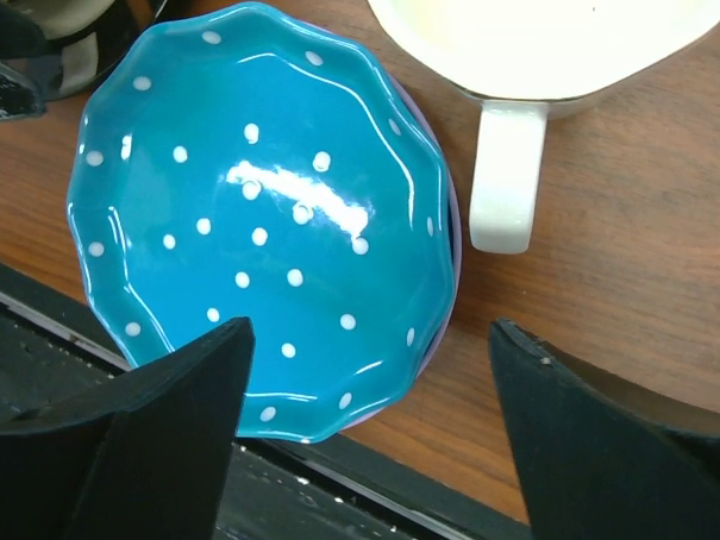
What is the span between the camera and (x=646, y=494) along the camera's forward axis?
0.064m

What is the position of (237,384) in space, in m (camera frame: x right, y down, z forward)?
(-0.036, 0.033, 0.137)

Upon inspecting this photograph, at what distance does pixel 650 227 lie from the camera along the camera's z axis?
0.617ft

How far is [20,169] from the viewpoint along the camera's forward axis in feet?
0.969

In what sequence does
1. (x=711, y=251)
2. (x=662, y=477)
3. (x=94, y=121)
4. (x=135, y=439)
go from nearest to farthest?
(x=662, y=477) → (x=135, y=439) → (x=711, y=251) → (x=94, y=121)

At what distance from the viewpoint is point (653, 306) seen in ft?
0.634

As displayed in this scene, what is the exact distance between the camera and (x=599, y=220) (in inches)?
7.65

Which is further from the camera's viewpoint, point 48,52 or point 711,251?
point 48,52

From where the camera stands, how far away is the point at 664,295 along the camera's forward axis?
0.627 ft

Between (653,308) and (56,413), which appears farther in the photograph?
(653,308)

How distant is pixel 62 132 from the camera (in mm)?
279

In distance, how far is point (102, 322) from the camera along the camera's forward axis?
0.806ft

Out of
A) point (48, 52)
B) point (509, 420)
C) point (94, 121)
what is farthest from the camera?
point (48, 52)

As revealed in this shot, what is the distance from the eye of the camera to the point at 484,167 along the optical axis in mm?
109

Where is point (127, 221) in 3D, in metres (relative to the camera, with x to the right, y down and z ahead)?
(-0.121, -0.025, 0.246)

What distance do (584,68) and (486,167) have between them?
0.094 feet

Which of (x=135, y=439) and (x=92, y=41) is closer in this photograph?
(x=135, y=439)

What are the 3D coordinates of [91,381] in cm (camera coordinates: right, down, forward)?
(-17.6, 7.3, 30.8)

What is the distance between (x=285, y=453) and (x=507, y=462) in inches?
4.94

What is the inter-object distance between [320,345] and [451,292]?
0.243ft

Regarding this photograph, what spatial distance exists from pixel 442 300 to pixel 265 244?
89mm

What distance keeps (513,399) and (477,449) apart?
12.1 centimetres

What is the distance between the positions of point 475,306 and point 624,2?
0.445 feet
